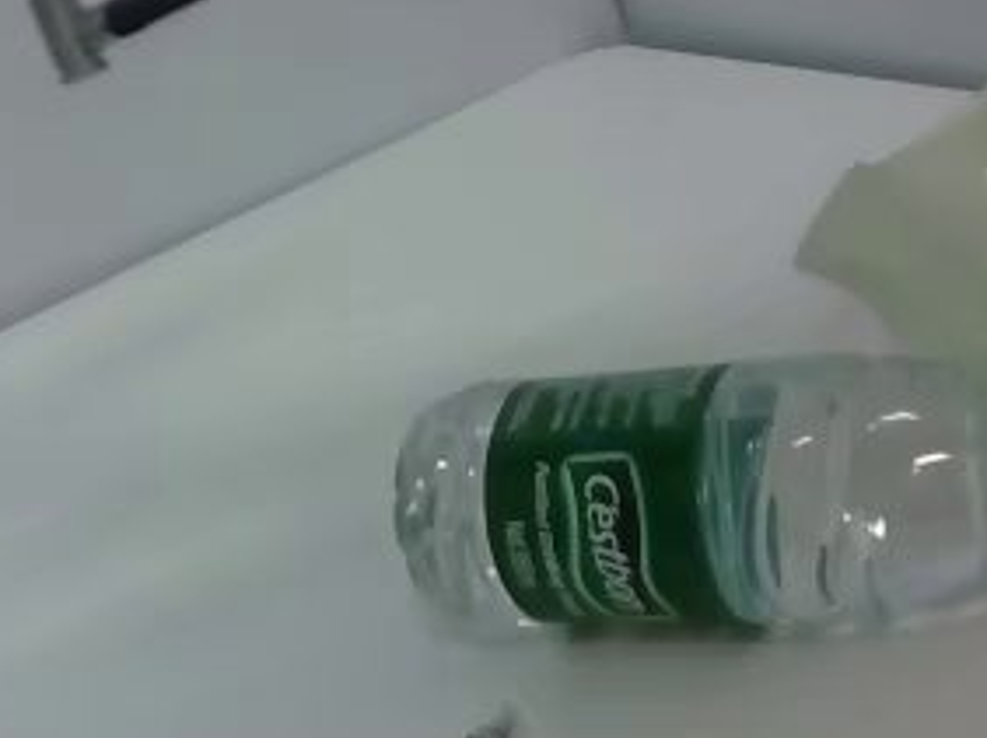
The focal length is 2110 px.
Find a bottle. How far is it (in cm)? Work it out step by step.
Pixel: (834, 491)
Opposite edges: (805, 358), (808, 627)
Size in pixels = sqrt((808 - 805)**2 + (627 - 358)**2) = 269 px
Physical size ~ 5.9 cm
Distance = focal length * physical size / size in pixels = 2110 * 5.9 / 269 = 46.3 cm
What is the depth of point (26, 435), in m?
0.77
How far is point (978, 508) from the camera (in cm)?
42.5
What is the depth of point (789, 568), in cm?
43.5
